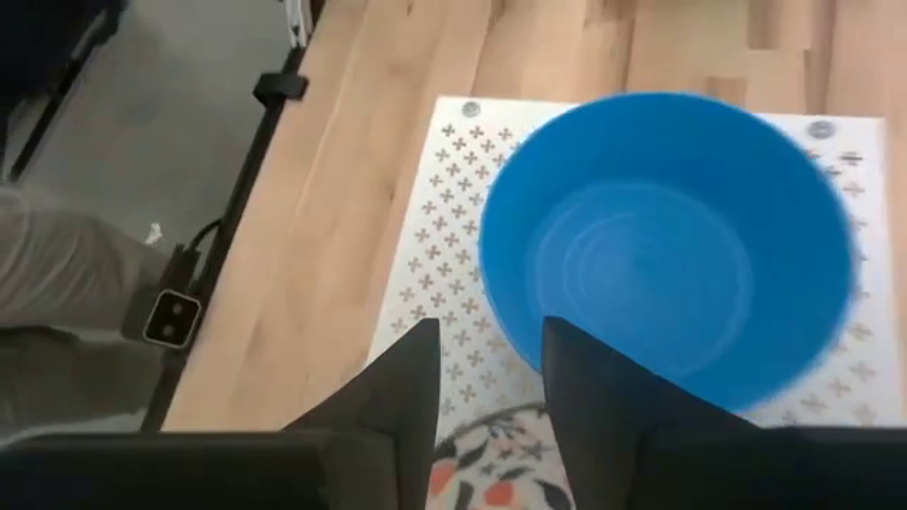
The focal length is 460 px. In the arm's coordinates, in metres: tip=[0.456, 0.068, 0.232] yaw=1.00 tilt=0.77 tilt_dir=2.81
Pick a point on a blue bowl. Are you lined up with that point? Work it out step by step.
Blue bowl: pixel (666, 234)
Spot straight below the gripper: (525, 387)
Offset right in the image ≈ 0.065 m
Offset up in the image ≈ 0.060 m
Image right, in the arm's axes = (cos(yaw), sin(yaw)) = (cos(1.00), sin(1.00)) = (0.540, 0.841)
Image up, in the arm's axes = (-sin(yaw), cos(yaw)) = (-0.841, 0.540)
Move = offset right × image right + offset up × image up = 0.065 × (0.540, 0.841) + 0.060 × (-0.841, 0.540) = (-0.015, 0.087) m
New position = tip + move = (0.456, 0.068) + (-0.015, 0.087) = (0.441, 0.155) m
Length of the move = √((-0.015)² + 0.087²) = 0.088 m
Lined up (within 0.02 m)? 0.088 ≥ 0.02, so no
